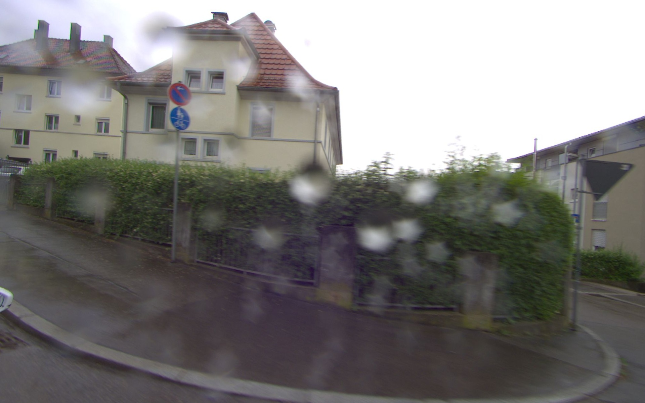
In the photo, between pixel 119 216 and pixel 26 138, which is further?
pixel 26 138

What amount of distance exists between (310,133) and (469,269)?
10.2 metres

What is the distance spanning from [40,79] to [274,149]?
85.6 ft

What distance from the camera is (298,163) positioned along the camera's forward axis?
1392 cm

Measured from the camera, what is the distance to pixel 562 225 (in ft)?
19.4

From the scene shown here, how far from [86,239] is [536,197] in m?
9.57

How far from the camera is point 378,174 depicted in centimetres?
522

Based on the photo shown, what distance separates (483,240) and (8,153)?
1423 inches

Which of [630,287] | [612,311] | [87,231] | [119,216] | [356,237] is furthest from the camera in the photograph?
[630,287]

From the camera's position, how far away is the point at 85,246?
21.8 ft

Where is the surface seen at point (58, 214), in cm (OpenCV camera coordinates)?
(-774, 11, 965)

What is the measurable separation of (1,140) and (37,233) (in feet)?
93.7

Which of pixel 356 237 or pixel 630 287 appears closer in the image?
pixel 356 237

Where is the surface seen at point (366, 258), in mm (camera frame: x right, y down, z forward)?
(615, 672, 4855)

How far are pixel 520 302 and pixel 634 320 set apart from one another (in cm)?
609

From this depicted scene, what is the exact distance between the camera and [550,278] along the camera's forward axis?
18.5ft

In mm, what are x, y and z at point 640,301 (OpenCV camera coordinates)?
(11242, 3109, 11781)

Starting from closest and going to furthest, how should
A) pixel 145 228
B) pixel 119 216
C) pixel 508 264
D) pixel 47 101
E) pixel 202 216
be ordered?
pixel 508 264, pixel 202 216, pixel 145 228, pixel 119 216, pixel 47 101

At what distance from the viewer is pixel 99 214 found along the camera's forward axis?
314 inches

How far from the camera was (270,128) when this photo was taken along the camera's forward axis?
557 inches

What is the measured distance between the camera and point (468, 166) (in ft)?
17.7

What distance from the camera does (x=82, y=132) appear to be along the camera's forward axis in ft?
88.9

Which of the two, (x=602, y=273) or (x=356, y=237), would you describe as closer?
(x=356, y=237)
